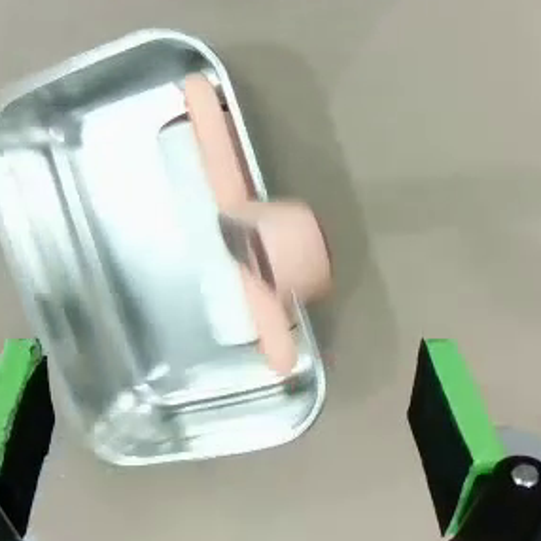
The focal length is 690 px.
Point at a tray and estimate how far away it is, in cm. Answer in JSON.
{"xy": [87, 157], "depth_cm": 35.4}
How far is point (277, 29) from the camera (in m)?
0.321
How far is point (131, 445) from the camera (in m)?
0.315
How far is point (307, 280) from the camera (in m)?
0.170
